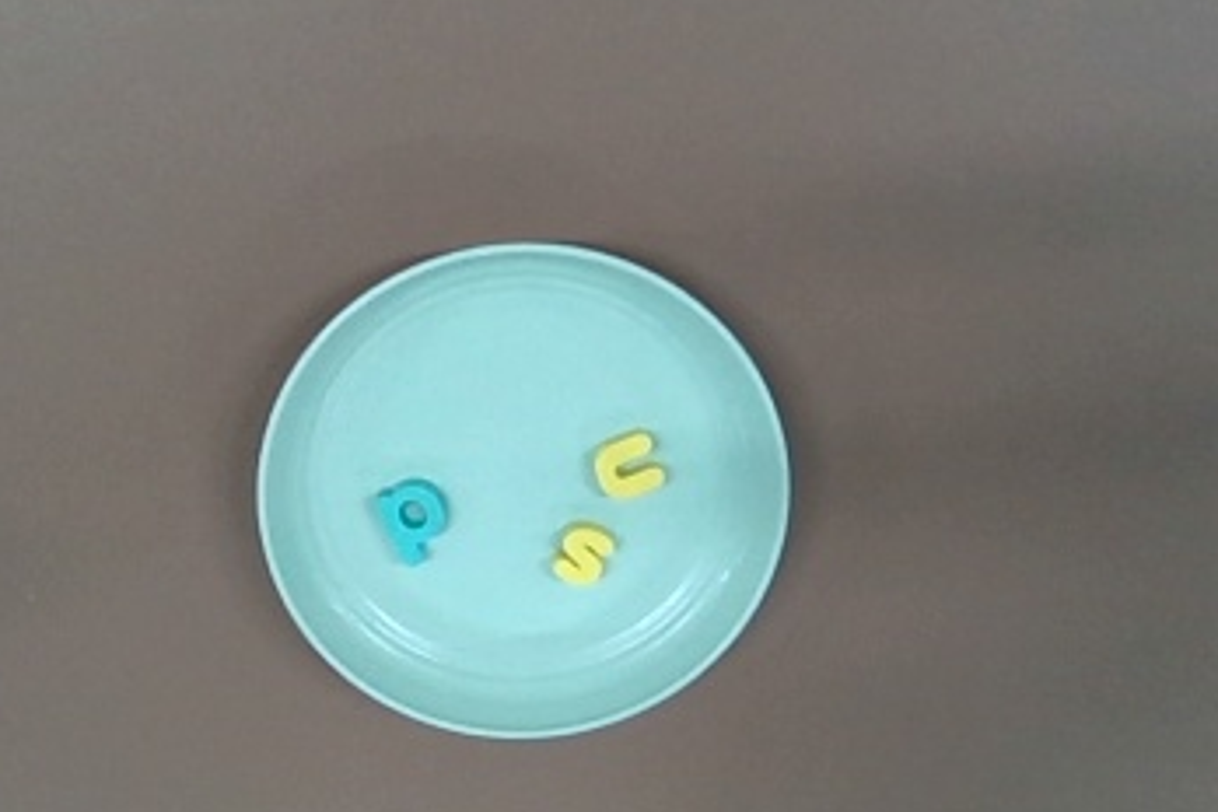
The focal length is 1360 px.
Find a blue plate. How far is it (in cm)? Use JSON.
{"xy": [481, 372], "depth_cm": 50.7}
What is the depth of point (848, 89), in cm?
47.6
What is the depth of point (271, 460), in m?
0.50
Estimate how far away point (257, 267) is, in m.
0.50
